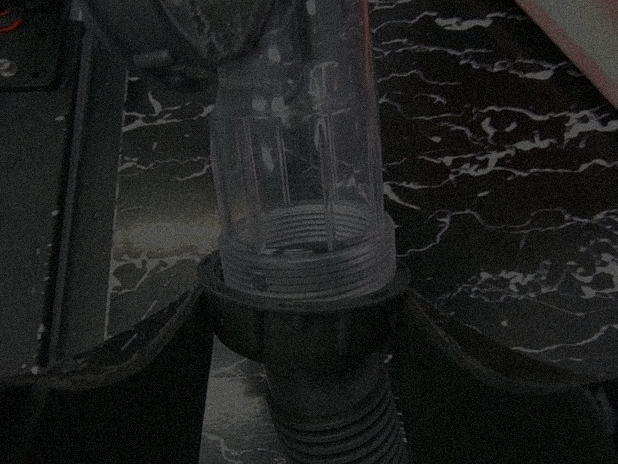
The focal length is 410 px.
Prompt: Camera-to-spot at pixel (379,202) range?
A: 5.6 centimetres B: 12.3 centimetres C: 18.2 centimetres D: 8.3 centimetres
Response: B: 12.3 centimetres

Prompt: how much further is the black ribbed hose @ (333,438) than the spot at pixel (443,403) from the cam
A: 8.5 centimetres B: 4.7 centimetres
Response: B: 4.7 centimetres

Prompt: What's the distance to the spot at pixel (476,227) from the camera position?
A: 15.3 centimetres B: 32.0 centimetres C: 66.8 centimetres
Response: B: 32.0 centimetres

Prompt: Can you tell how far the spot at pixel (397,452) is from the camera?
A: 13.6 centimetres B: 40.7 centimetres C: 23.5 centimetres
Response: A: 13.6 centimetres

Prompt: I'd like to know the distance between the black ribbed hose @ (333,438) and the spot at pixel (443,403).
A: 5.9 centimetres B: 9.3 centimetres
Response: A: 5.9 centimetres

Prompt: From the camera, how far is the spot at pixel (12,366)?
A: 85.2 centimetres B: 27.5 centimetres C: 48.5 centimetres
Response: B: 27.5 centimetres

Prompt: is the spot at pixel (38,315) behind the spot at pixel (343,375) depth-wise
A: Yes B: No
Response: A: Yes

